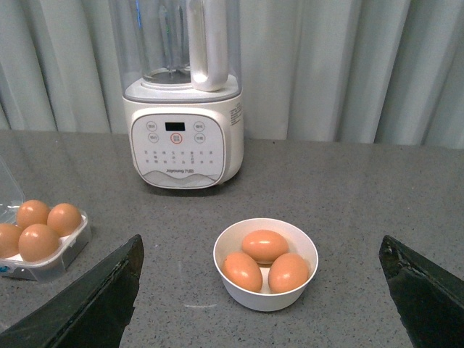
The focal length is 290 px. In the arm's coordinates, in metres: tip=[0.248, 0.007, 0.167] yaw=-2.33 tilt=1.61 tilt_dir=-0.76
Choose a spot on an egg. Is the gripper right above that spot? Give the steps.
Egg: at (239, 268)
Where the gripper would land: below the image
Gap right in the image ≈ -0.004 m
Gap up in the image ≈ 0.154 m
Image right, in the arm's axes = (cos(yaw), sin(yaw)) = (cos(-2.33), sin(-2.33)) = (-0.688, -0.725)
Image up, in the arm's axes = (-sin(yaw), cos(yaw)) = (0.725, -0.688)
Move = gap right · image right + gap up · image up = -0.004 · (-0.688, -0.725) + 0.154 · (0.725, -0.688) = (0.114, -0.103) m
Goal = tip + move = (0.248, 0.007) + (0.114, -0.103) = (0.362, -0.096) m
Distance to move = √(0.114² + (-0.103)²) = 0.154 m
Lined up (within 0.02 m)? 0.154 ≥ 0.02, so no
